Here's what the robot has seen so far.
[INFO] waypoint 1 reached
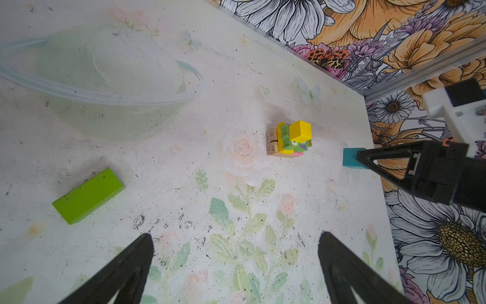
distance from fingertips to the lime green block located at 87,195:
203 mm
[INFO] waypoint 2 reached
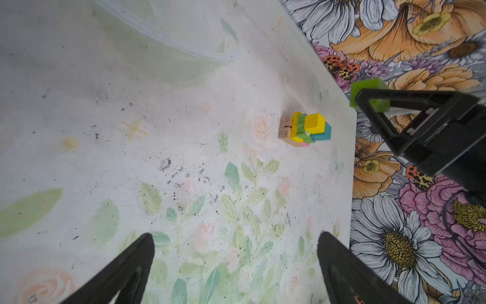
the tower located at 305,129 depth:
367 mm
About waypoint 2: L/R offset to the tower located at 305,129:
right: 152 mm
